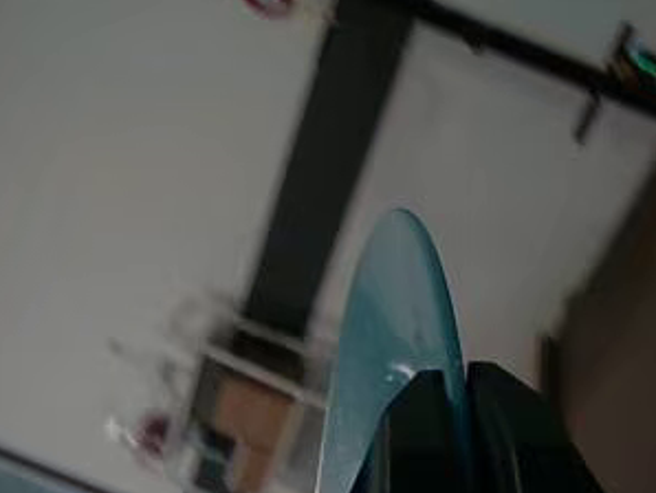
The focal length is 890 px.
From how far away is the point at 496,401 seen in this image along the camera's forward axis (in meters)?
0.091

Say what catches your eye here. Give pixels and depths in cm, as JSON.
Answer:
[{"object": "plate", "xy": [379, 368], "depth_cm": 20.2}]

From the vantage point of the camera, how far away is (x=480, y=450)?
0.089m

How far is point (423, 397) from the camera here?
0.099 meters

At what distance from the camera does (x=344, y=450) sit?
22.6cm

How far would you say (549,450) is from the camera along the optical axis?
0.269ft
